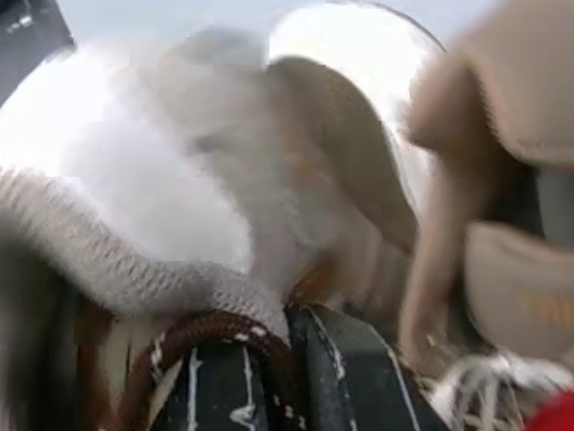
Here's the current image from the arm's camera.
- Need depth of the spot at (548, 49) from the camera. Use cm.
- Roughly 15.8 centimetres
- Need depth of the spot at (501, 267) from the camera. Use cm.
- Roughly 20.3 centimetres
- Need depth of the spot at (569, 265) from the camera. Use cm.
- Roughly 19.0 centimetres
